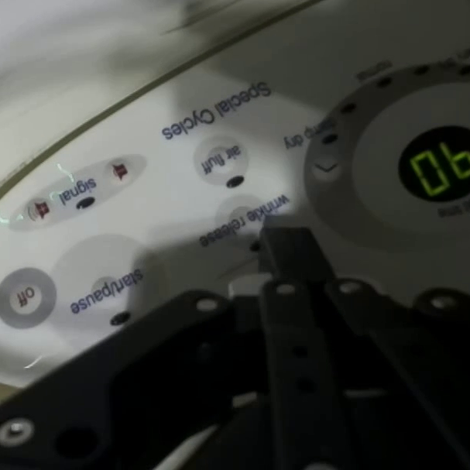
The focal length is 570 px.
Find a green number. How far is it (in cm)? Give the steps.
Position in the image: (433, 190)
Edges: (419, 154), (440, 192)
Size in pixels = sqrt((440 - 419)^2 + (192 - 154)^2) = 43 px
Physical size ≈ 1.5 cm
Distance = focal length * physical size / size in pixels = 570 * 1.5 / 43 = 19.9 cm
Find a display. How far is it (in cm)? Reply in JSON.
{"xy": [447, 159], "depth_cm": 19.5}
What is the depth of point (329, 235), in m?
0.186
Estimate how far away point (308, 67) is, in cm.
20.9
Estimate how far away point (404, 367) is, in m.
0.093
